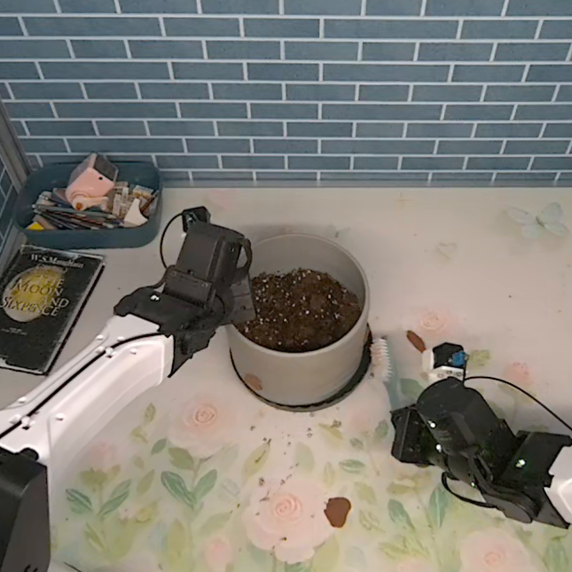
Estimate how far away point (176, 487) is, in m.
0.873
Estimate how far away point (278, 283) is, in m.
0.958
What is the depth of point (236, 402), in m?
0.948
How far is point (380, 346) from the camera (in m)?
0.936
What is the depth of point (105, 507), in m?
0.856
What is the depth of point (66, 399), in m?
0.500
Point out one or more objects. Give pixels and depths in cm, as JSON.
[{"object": "teal tray with clutter", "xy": [90, 202], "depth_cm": 113.3}, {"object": "black book gold cover", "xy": [23, 325], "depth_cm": 101.2}]
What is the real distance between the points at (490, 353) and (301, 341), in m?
0.309
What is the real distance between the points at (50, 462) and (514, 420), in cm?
67.8
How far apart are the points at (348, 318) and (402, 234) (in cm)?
29.1
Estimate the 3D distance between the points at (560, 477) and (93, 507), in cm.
59.2
